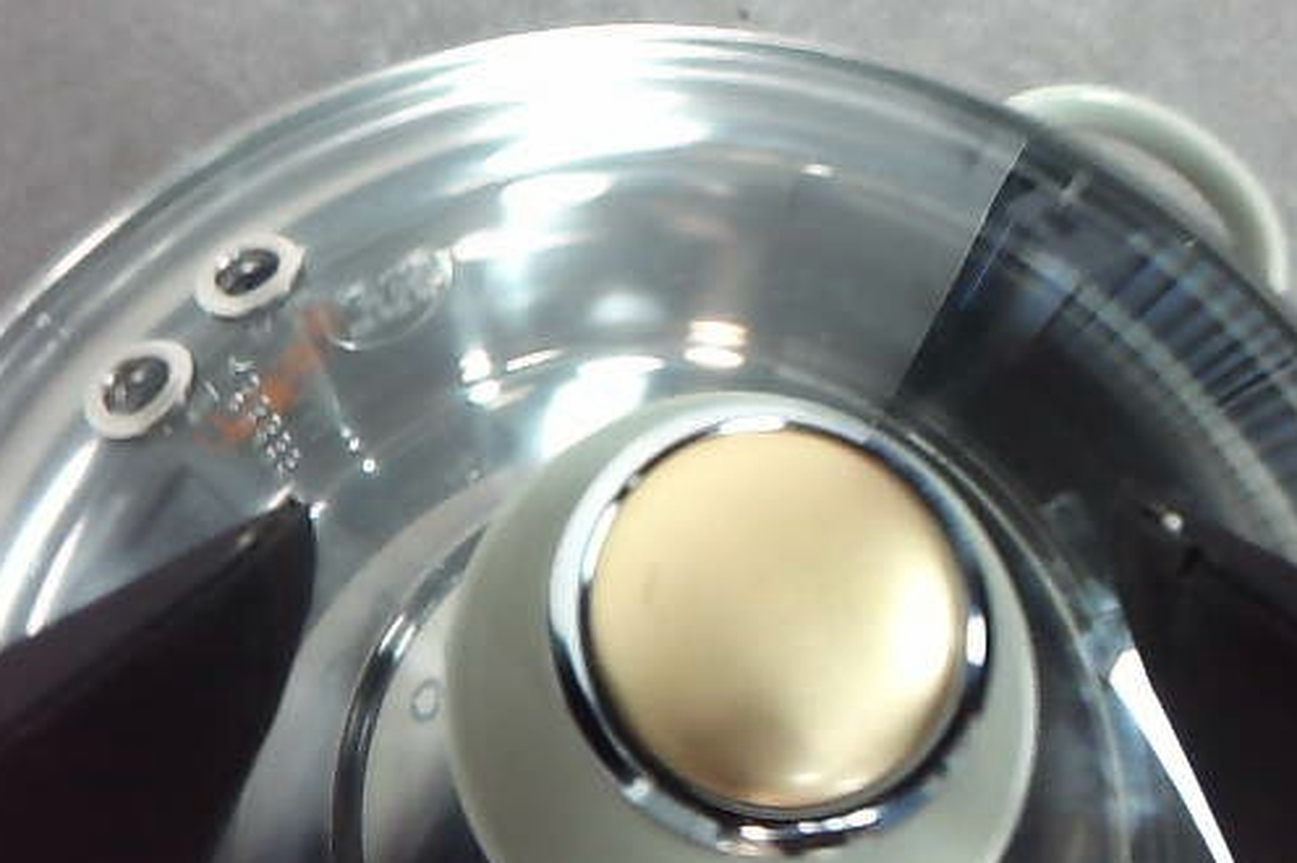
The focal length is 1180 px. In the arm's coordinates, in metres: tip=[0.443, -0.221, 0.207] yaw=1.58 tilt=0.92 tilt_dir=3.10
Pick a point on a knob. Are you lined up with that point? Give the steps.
Knob: at (770, 618)
Going straight down, the gripper lands at: (713, 532)
Offset right in the picture ≈ 0.005 m
Offset up in the picture ≈ -0.012 m
Picture right, in the arm's axes = (cos(yaw), sin(yaw)) = (cos(1.58), sin(1.58)) = (-0.009, 1.000)
Picture up, in the arm's axes = (-sin(yaw), cos(yaw)) = (-1.000, -0.009)
Move = offset right × picture right + offset up × picture up = 0.005 × (-0.009, 1.000) + (-0.012) × (-1.000, -0.009) = (0.012, 0.005) m
Goal = tip + move = (0.443, -0.221) + (0.012, 0.005) = (0.455, -0.216) m
Length of the move = √(0.012² + 0.005²) = 0.013 m
Lined up (within 0.02 m)? 0.013 < 0.02, so yes
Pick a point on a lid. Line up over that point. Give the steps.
Lid: at (644, 210)
Going straight down, the gripper lands at: (713, 532)
Offset right in the picture ≈ -0.010 m
Offset up in the picture ≈ 0.088 m
Picture right, in the arm's axes = (cos(yaw), sin(yaw)) = (cos(1.58), sin(1.58)) = (-0.009, 1.000)
Picture up, in the arm's axes = (-sin(yaw), cos(yaw)) = (-1.000, -0.009)
Move = offset right × picture right + offset up × picture up = -0.010 × (-0.009, 1.000) + 0.088 × (-1.000, -0.009) = (-0.088, -0.011) m
Goal = tip + move = (0.443, -0.221) + (-0.088, -0.011) = (0.355, -0.232) m
Length of the move = √((-0.088)² + (-0.011)²) = 0.089 m
Lined up before the move (within 0.02 m)? 0.089 ≥ 0.02, so no
